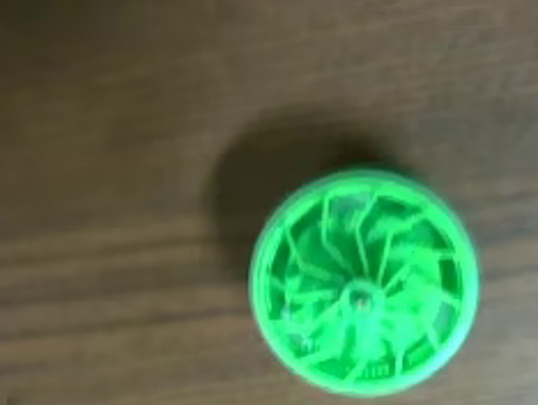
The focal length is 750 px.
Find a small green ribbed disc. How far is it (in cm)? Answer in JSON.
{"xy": [364, 270], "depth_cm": 16.7}
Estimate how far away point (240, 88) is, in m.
0.187
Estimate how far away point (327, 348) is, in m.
0.172
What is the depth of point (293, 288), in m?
0.170
